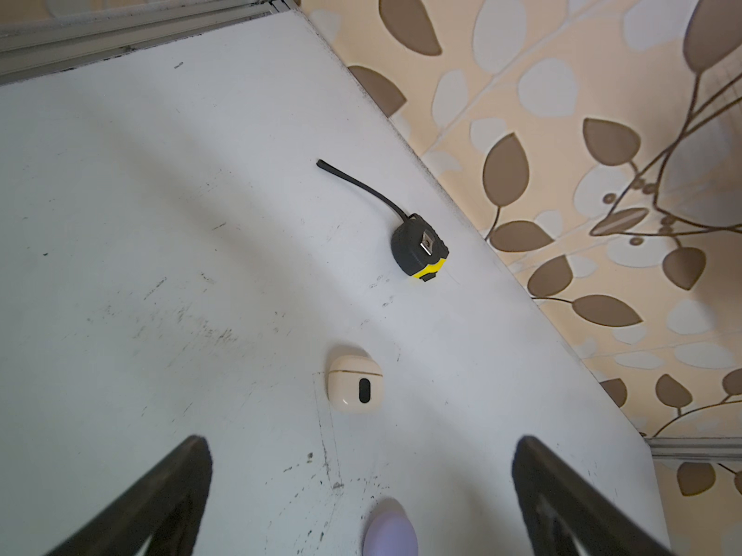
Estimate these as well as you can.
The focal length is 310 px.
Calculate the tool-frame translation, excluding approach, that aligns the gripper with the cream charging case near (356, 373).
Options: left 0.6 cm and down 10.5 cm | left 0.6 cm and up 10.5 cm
left 0.6 cm and down 10.5 cm
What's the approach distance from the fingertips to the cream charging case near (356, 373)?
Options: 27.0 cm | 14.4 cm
14.4 cm
